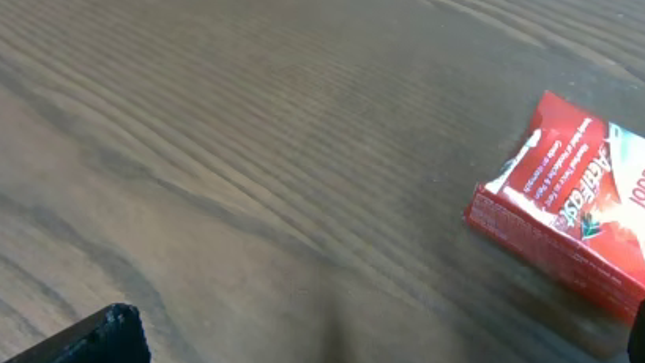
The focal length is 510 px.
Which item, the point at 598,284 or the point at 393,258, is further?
the point at 393,258

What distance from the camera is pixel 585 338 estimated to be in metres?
0.199

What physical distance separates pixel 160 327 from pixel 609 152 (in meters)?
0.199

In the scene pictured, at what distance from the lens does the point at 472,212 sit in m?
0.222

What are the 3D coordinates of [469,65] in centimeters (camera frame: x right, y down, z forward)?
(8.6, -6.7, 28.8)

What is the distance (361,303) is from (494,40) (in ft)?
0.596

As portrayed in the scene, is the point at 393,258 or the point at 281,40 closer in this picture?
the point at 393,258

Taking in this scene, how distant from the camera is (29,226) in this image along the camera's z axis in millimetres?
252

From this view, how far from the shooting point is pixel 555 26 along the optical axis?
0.990 ft

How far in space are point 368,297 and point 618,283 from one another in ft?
0.323

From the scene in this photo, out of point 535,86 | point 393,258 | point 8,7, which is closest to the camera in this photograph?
point 393,258

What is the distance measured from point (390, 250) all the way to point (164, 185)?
0.114 meters

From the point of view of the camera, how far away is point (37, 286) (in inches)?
9.24

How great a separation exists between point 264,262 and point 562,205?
0.127m

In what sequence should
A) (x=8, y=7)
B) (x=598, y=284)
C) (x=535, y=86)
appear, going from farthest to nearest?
(x=8, y=7), (x=535, y=86), (x=598, y=284)

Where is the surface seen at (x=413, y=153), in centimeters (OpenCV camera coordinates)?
(4.7, -1.4, 25.6)

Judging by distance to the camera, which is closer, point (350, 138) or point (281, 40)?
point (350, 138)

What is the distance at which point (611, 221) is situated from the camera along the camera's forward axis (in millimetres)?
190

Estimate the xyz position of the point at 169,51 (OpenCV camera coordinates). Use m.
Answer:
(-0.091, -0.078, 0.313)

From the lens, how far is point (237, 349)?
211 mm

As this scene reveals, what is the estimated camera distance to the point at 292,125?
0.895ft

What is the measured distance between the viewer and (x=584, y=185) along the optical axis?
7.77 inches

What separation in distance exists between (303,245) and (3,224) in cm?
14.0
